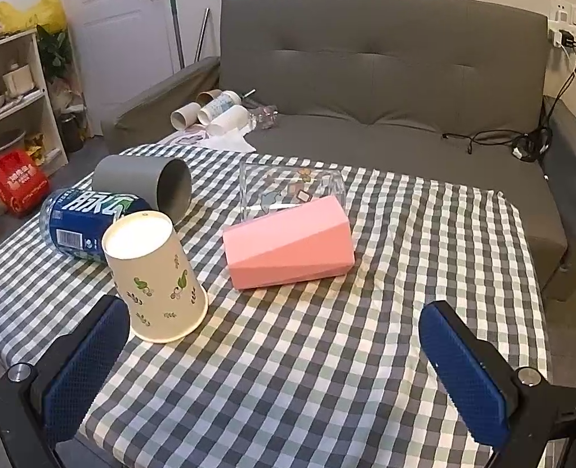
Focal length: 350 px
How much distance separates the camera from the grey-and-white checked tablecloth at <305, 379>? 8.8 inches.
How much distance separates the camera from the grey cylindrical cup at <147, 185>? 12.6 inches.
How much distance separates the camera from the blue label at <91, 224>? 10.8 inches.
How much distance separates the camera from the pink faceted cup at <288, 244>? 10.2 inches.
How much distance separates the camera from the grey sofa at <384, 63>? 38.4 inches.
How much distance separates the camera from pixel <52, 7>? 49.7 inches.
